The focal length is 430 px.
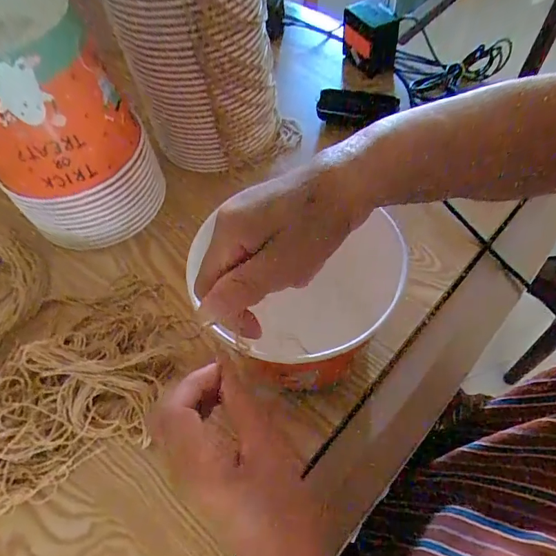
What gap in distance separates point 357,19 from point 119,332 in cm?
62.5

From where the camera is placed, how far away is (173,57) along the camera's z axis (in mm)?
454

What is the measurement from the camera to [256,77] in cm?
49.9

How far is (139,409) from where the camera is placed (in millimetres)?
382

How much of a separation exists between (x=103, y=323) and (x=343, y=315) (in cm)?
27.0

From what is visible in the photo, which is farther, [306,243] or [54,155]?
[54,155]

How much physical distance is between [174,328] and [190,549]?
0.20 meters

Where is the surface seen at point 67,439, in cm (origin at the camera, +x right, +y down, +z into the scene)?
(-18.9, 14.6, 38.5)

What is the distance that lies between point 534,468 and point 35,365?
42.9 centimetres

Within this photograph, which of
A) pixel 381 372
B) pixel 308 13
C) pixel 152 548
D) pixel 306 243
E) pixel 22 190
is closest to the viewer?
pixel 306 243

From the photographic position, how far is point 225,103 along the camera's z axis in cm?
50.0

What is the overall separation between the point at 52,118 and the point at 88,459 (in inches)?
12.13

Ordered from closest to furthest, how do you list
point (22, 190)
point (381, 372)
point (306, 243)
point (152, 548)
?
1. point (306, 243)
2. point (152, 548)
3. point (381, 372)
4. point (22, 190)

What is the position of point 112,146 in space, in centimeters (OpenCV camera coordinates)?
(-17.3, -13.7, 46.2)

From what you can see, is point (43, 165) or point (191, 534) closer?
point (191, 534)

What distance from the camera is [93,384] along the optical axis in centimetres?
39.6

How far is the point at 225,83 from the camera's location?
1.580ft

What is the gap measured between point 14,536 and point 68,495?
0.158ft

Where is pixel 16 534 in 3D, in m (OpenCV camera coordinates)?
(-0.217, 0.214, 0.353)

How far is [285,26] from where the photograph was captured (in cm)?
73.2

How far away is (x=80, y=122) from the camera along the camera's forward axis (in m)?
0.42

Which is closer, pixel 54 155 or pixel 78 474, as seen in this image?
pixel 78 474

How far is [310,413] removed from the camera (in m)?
0.39
